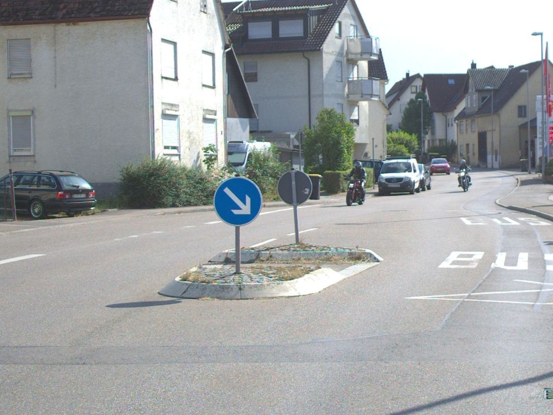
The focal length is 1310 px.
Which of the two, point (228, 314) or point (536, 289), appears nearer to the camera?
point (228, 314)

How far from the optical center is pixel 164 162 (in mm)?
44953

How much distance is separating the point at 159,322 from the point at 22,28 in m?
35.9

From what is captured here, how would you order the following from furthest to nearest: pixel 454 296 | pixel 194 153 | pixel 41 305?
pixel 194 153 → pixel 454 296 → pixel 41 305

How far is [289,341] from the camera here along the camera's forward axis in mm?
11952

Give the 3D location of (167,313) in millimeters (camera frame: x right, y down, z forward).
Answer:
(-1165, 1126, 14047)

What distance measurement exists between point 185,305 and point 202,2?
3733 cm

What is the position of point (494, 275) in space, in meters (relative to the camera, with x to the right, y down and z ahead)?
(3.15, 0.97, 18.92)

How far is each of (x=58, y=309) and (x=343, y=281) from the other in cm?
436

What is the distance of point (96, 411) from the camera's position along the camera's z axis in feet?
28.1

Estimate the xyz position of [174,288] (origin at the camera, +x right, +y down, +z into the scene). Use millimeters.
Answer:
(-1313, 1033, 16846)

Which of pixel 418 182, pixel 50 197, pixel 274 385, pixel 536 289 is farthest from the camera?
pixel 418 182

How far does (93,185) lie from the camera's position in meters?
41.2

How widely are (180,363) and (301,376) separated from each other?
3.74 ft

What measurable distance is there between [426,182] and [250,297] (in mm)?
50541

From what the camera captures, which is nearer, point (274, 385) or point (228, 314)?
point (274, 385)

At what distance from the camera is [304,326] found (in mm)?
12976

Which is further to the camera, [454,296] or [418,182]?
[418,182]

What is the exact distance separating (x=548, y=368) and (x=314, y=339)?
96.2 inches

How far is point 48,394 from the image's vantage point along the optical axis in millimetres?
9236

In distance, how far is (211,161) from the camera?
171ft

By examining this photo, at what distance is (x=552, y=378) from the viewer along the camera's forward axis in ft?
32.4

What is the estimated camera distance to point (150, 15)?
4605cm
